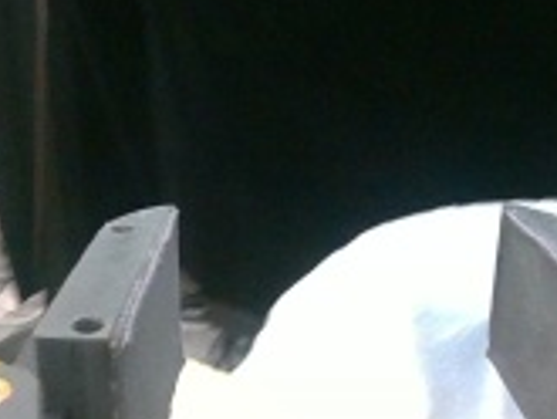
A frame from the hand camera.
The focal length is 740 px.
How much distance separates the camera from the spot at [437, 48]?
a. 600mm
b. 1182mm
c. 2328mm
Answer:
b
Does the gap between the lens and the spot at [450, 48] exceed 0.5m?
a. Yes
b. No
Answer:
a
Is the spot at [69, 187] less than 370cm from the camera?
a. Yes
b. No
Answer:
a
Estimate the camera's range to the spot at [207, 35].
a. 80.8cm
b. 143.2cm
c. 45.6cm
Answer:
b
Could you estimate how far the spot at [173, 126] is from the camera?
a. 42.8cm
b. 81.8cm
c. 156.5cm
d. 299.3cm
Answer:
c
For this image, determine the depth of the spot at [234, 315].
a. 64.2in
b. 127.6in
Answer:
a
